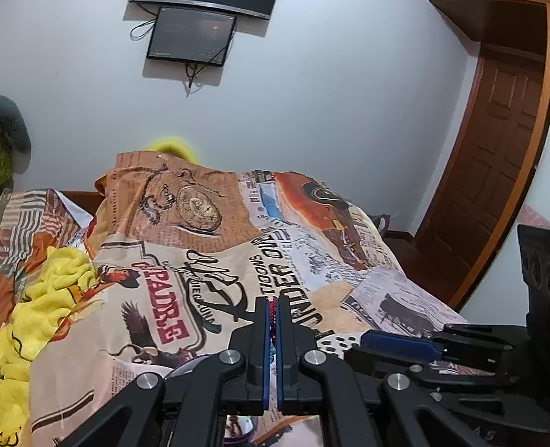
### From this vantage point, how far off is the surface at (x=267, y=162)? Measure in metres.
about 1.56 m

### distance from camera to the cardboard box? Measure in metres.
I can't find the cardboard box in this picture.

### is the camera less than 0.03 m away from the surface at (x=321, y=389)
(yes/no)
no

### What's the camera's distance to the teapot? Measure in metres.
I can't tell, because I don't see any teapot.

